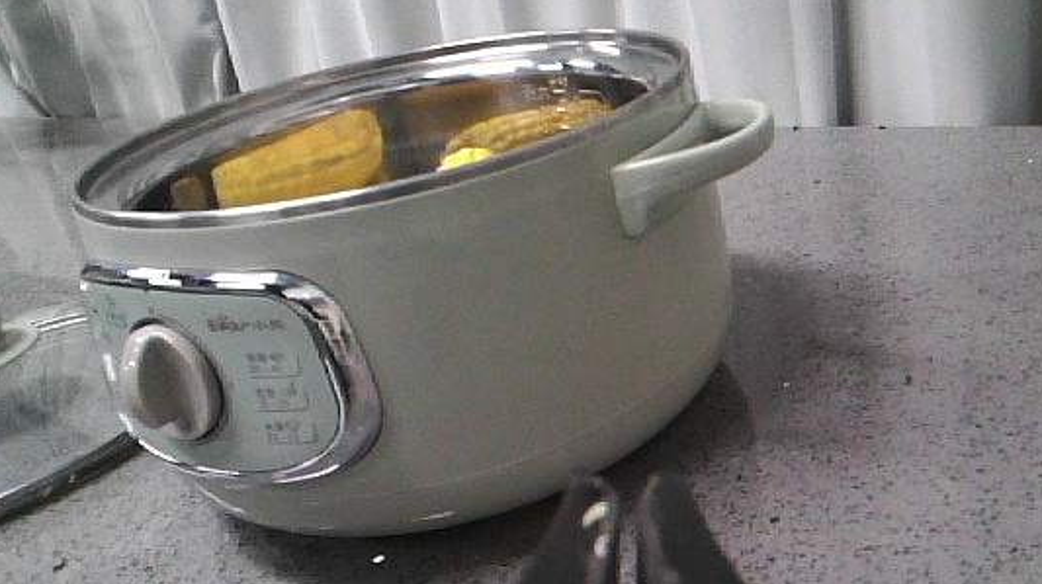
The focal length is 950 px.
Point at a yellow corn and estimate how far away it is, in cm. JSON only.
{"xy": [327, 157], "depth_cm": 46.3}
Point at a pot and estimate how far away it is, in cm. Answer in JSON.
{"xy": [405, 352], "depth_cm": 29.6}
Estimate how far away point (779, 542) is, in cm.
31.8
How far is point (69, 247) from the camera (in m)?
0.737
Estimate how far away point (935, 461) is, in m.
0.343
